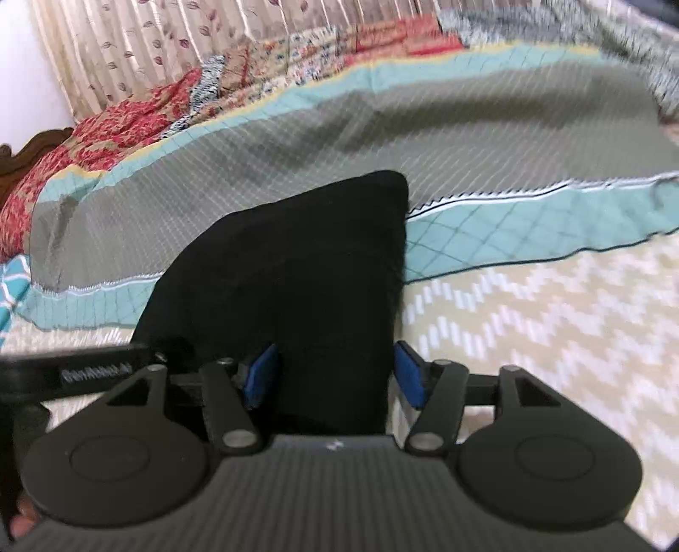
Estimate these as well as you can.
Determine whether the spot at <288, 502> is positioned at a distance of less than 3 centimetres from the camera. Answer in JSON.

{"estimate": false}

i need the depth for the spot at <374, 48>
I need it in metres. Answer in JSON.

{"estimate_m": 0.646}

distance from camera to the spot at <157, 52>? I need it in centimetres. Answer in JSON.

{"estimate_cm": 89.1}

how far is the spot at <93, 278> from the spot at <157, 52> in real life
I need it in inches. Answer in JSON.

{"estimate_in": 39.8}

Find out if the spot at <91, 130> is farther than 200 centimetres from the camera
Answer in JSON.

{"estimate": false}

